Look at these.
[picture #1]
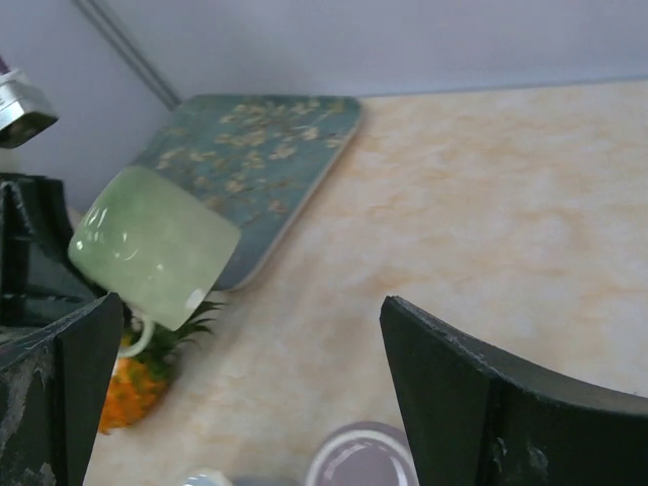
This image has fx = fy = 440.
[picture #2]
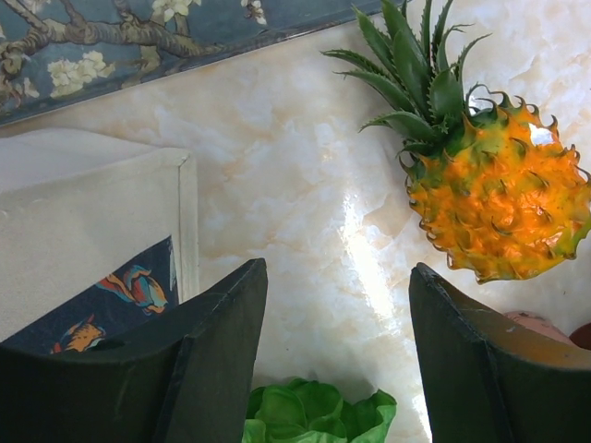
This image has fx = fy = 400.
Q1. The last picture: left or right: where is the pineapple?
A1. Right

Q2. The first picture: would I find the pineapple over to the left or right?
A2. Left

